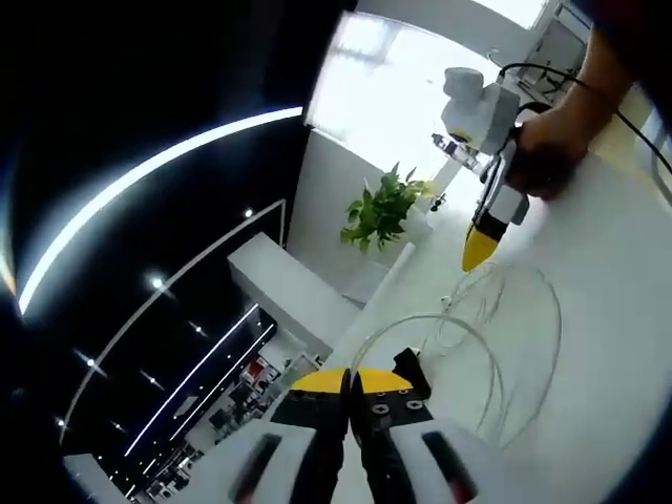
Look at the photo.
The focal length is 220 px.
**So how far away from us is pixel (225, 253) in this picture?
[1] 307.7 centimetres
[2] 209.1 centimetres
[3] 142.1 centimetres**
1

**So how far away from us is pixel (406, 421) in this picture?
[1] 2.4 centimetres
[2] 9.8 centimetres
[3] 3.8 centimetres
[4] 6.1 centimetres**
4

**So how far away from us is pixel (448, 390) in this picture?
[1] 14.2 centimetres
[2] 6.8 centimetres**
1

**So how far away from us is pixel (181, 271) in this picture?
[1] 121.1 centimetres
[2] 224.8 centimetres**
2

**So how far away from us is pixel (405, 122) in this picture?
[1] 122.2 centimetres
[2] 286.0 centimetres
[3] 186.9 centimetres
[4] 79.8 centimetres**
3

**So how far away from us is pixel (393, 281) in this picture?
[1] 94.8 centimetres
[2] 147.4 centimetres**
1

